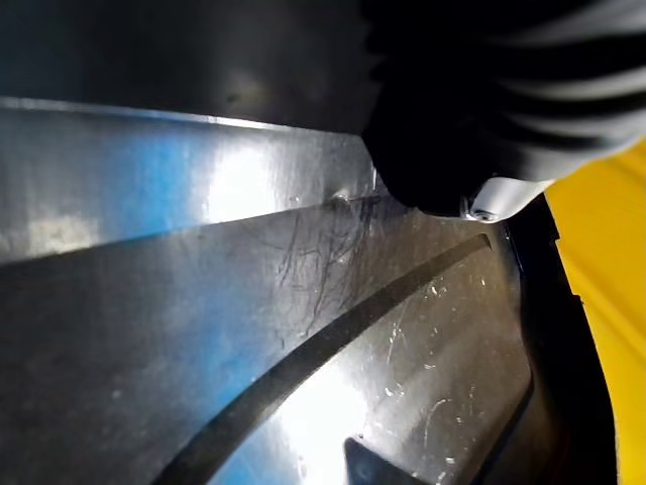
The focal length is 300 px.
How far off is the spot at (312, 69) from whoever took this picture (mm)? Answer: 54 mm
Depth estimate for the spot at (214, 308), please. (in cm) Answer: 5.6 cm
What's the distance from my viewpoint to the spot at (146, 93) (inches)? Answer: 2.1 in
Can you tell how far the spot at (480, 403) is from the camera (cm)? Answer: 12.3 cm
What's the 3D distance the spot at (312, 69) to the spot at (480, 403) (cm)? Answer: 13.2 cm
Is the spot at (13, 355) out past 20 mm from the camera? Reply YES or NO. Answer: YES
